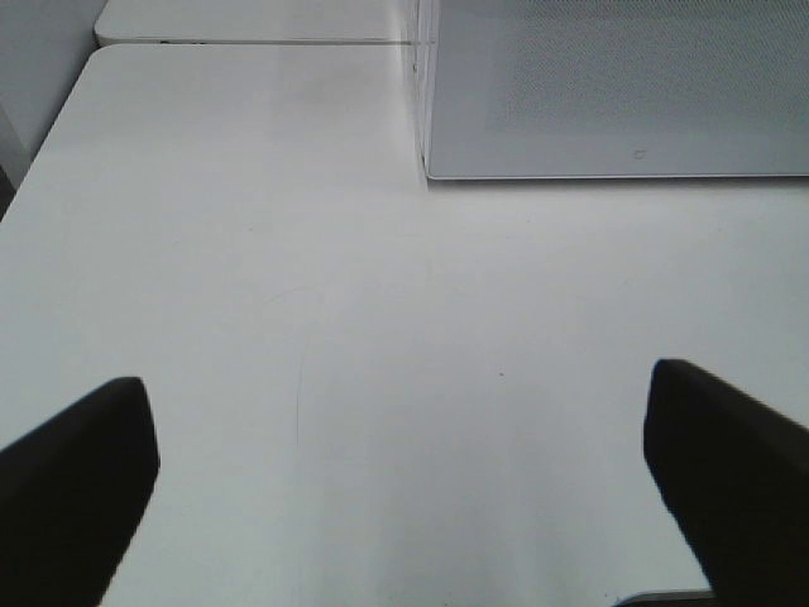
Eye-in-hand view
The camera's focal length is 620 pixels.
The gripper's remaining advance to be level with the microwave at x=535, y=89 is 381mm.
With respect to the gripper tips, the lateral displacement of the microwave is 104mm right.
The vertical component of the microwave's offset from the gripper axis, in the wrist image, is 37mm up.
